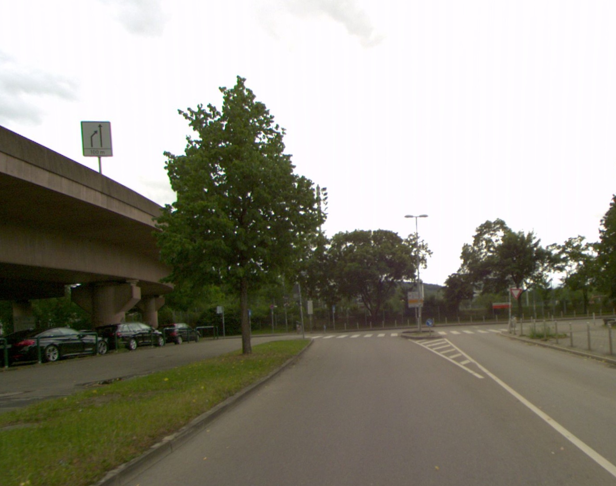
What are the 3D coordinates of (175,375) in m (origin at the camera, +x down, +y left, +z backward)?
(3.48, 3.30, -11.17)

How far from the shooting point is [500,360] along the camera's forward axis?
1200cm

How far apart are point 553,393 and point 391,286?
159 ft

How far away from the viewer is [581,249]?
46.4 meters

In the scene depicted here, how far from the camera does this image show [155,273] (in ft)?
123

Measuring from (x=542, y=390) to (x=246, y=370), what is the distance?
25.6 ft

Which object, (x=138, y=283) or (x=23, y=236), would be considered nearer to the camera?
(x=23, y=236)

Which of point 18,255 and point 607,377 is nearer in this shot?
point 607,377

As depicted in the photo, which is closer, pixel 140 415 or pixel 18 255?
pixel 140 415

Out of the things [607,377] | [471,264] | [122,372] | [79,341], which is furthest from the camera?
[471,264]

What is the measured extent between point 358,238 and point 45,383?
41.6 m

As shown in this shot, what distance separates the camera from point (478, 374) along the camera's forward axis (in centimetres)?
964

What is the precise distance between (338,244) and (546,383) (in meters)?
45.6

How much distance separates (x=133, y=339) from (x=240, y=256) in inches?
434

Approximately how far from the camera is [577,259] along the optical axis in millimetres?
44640

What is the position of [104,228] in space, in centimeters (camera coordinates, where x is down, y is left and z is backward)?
(-50, 1025, -2525)

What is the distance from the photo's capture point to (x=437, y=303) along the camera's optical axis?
5430 centimetres

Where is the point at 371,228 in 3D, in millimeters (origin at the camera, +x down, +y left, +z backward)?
(-1981, -8690, -54086)

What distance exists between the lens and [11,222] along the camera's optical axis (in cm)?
2210

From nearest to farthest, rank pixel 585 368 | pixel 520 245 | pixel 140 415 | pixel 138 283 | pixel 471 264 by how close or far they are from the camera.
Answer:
pixel 140 415
pixel 585 368
pixel 138 283
pixel 520 245
pixel 471 264

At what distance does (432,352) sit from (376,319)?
38.1 m

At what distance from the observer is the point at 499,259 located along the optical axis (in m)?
46.9

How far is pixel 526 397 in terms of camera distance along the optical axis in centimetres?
658
